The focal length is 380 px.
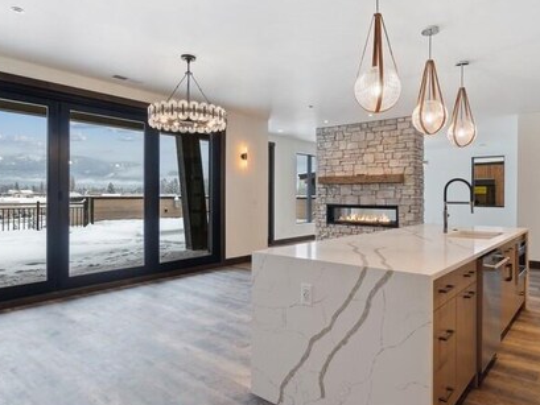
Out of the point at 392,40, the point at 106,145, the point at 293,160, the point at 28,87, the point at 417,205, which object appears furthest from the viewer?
the point at 293,160

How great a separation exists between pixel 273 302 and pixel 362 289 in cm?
62

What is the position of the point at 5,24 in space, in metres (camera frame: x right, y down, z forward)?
(-2.31, -1.58, 3.49)

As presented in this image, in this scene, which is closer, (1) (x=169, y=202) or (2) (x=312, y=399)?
(2) (x=312, y=399)

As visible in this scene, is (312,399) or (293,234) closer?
(312,399)

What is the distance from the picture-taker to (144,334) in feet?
11.8

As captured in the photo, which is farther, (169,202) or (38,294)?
(169,202)

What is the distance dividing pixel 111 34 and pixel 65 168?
6.52 feet

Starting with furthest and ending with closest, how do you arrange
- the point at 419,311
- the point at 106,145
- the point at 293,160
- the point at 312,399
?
1. the point at 293,160
2. the point at 106,145
3. the point at 312,399
4. the point at 419,311

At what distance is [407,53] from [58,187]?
4.36 metres

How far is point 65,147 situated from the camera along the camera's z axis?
4.89m

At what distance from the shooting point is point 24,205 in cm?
474

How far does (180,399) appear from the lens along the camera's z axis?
8.13ft

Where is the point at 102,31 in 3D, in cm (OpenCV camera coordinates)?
(-152, -158, 355)

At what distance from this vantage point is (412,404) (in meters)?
1.75

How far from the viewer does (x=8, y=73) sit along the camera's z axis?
4.41 metres

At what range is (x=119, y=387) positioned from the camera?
265 centimetres

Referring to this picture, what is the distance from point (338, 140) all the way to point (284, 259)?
6035 mm

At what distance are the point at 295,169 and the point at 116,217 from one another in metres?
5.24

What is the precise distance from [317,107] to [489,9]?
3643 millimetres

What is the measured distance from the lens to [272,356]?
234cm

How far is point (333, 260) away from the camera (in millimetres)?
2067

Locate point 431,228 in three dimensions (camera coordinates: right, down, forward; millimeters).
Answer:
(1694, 275, 3845)
